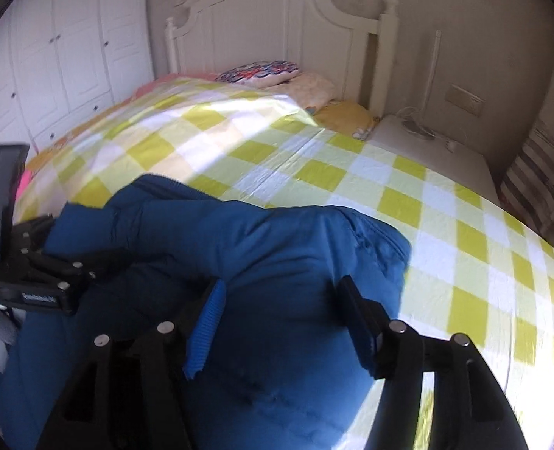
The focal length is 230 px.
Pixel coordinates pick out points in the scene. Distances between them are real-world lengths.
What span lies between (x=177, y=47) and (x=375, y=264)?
187.2cm

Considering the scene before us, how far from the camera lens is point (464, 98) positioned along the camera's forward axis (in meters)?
0.630

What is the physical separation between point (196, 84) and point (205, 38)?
1101 millimetres

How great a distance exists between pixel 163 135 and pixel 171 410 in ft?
1.140

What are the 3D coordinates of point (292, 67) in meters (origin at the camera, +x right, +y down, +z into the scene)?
(0.063, -0.686, 0.856)

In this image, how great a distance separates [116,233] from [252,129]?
11.59 inches

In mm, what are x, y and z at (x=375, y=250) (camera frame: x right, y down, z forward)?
(67, 18, 149)

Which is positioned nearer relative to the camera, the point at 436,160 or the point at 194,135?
the point at 194,135

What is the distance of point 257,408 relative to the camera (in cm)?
7.5

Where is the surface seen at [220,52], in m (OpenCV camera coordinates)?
(-0.348, -1.038, 1.103)

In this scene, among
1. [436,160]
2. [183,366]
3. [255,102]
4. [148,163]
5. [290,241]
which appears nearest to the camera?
[183,366]

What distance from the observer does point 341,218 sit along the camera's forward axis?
0.503 ft

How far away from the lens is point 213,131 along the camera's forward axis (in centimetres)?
34.0

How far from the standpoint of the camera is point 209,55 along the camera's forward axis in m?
1.152

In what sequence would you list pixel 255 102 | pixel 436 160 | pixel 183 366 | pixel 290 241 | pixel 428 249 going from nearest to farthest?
pixel 183 366 < pixel 290 241 < pixel 428 249 < pixel 255 102 < pixel 436 160

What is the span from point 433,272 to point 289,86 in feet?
2.813

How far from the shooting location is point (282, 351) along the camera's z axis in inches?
3.76

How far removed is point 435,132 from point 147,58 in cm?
228.1

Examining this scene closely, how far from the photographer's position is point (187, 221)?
0.151 metres

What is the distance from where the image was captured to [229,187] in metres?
0.283

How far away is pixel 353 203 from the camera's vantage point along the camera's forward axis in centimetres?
26.1

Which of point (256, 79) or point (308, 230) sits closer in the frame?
point (308, 230)

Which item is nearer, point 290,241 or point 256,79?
point 290,241
